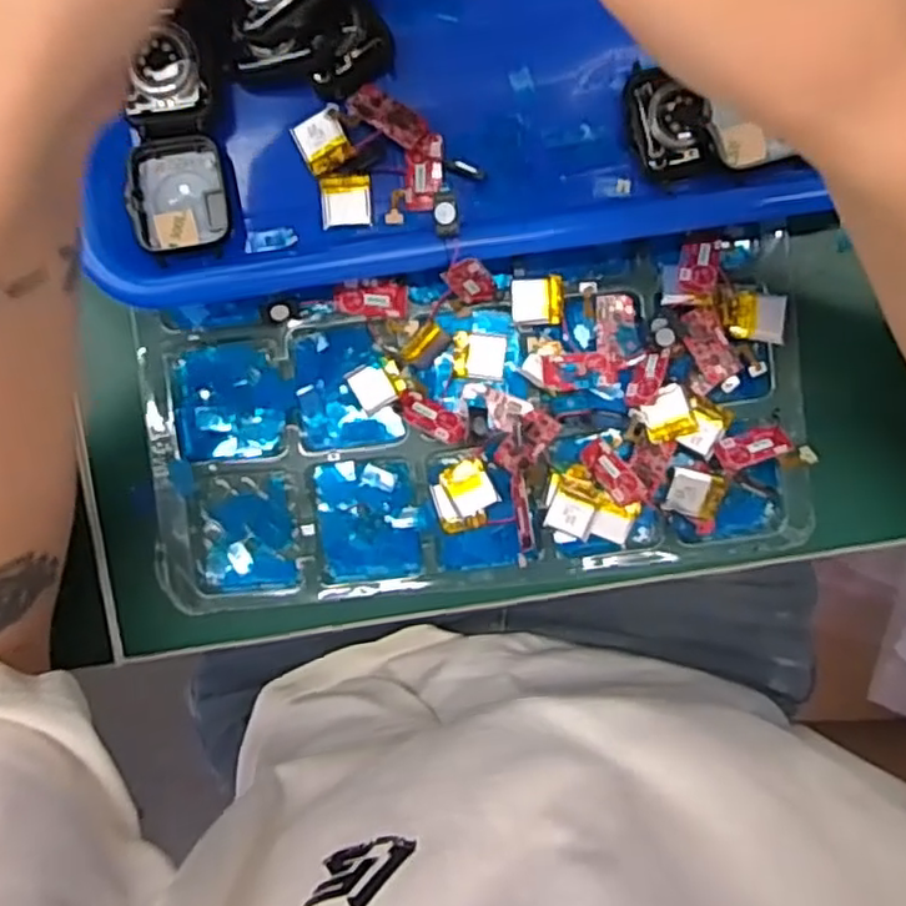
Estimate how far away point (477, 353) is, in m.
0.318
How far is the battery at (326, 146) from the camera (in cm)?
30.3
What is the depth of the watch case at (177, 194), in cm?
30.6
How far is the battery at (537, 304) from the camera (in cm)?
31.7
